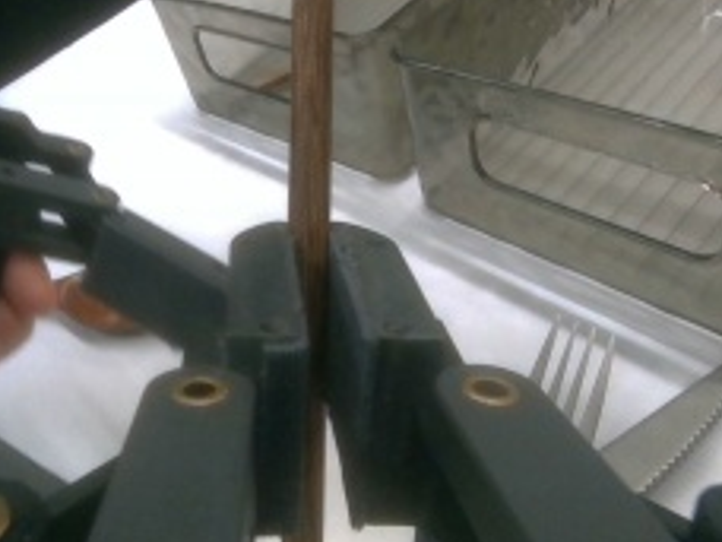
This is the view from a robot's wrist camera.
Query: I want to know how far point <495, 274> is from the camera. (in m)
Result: 0.273 m.
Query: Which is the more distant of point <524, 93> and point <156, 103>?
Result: Point <156, 103>.
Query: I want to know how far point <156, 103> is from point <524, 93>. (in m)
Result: 0.257 m.
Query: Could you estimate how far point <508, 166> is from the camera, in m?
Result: 0.255 m.
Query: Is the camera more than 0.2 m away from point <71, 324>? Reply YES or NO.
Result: YES.
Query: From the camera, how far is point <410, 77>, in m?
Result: 0.248 m.
